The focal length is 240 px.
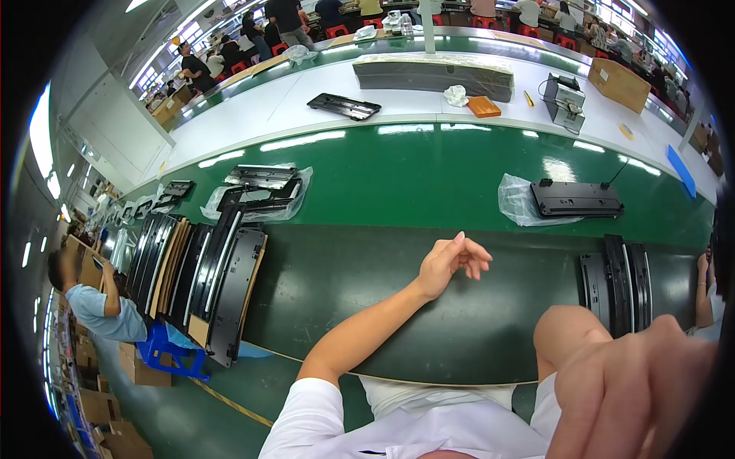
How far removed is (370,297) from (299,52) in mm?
1693

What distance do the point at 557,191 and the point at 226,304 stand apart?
889mm

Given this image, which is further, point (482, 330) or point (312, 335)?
point (312, 335)

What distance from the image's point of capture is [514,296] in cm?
41.8

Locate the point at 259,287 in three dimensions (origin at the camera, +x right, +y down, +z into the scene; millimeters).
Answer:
(-301, 121, 571)

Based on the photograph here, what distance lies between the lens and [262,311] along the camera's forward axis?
1.762 feet

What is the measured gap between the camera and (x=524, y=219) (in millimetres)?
467

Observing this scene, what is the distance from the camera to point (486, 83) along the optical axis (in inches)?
24.85

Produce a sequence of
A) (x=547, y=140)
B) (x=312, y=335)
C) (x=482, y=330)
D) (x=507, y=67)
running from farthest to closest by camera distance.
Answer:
(x=547, y=140)
(x=507, y=67)
(x=312, y=335)
(x=482, y=330)

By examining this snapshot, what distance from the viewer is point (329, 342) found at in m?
0.36

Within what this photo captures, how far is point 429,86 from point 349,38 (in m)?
1.10

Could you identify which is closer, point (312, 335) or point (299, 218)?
point (312, 335)

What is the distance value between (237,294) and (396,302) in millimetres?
384

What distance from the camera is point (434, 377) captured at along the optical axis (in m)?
0.39

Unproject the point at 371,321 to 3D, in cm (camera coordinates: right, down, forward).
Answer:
(-0.1, 13.1, 37.4)

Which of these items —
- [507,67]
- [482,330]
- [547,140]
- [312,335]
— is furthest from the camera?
[547,140]

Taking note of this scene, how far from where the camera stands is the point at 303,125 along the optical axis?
0.81m

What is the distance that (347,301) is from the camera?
0.49 meters

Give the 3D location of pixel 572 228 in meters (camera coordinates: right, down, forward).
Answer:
(0.512, -0.036, 0.437)

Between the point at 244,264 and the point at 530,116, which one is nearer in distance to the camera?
the point at 244,264

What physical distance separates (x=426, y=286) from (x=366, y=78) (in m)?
0.87

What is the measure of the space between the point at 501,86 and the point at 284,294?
96.9 cm

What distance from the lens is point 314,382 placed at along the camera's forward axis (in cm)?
31.0
